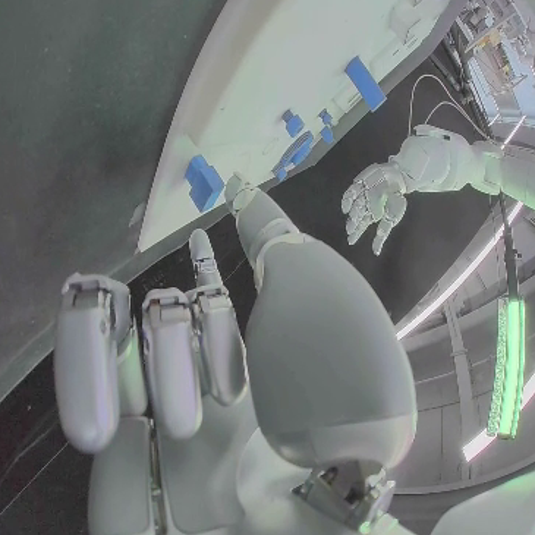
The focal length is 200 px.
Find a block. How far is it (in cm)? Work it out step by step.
Position in the image: (205, 183)
Edge pixels: (190, 190), (216, 173)
Span in the image = √((216 − 190)² + (190 − 173)²) = 31 px
Real span ≈ 1.9 cm
Distance from the camera = focal length × real span ÷ span in the image = 200 × 1.9 ÷ 31 = 12.3 cm
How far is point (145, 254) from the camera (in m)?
0.193
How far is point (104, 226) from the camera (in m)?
0.098
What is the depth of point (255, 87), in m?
0.078
